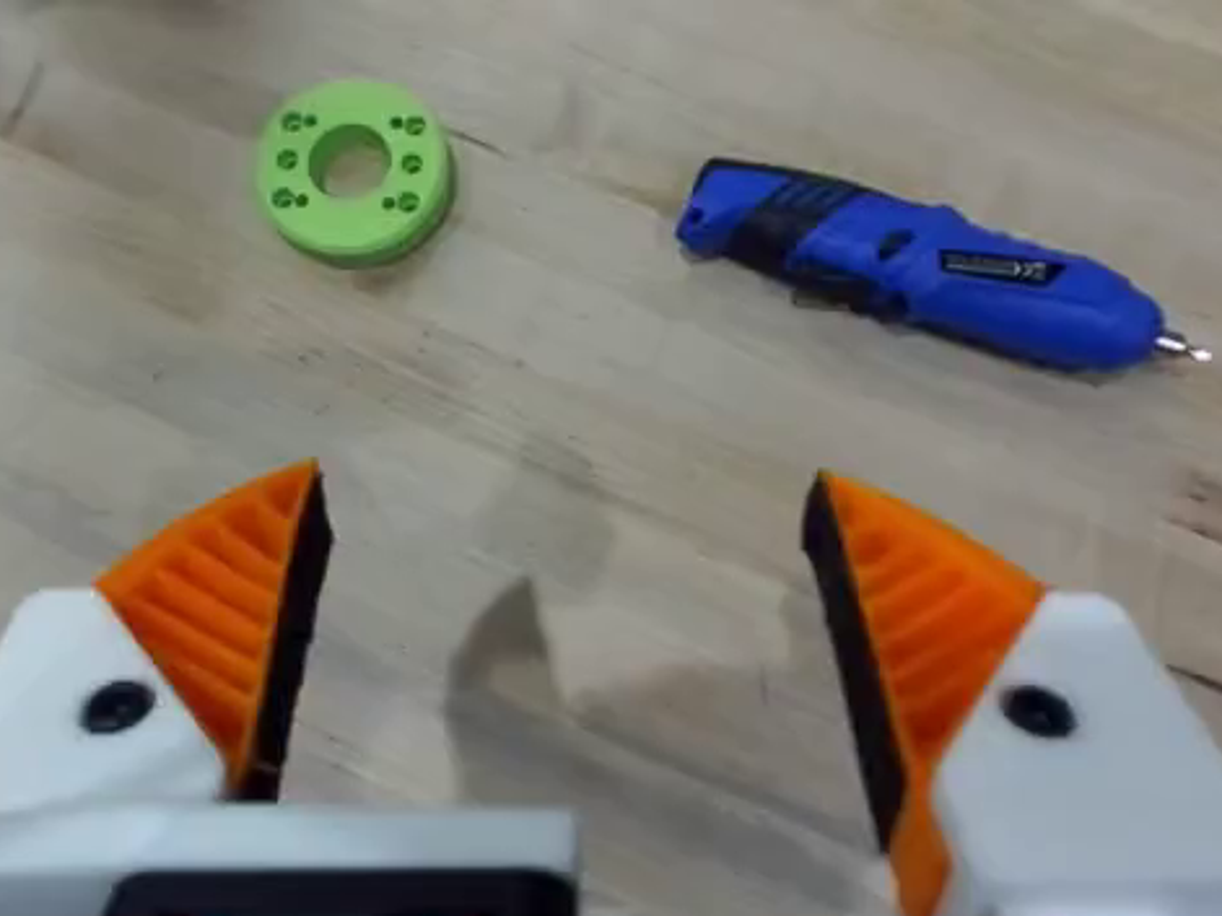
gripper aperture needed for the green disc @ (367,229) (inches)? Leave out the unit. 3.5
Determine the physical width of the screwdriver @ (878,255). Answer in inches. Leave out the unit. 1.9
The screwdriver @ (878,255), length end to end (inches)? Leave out the unit. 8.9
How far away from the viewer does the screwdriver @ (878,255) sit (inches)? Leave out the unit. 15.7
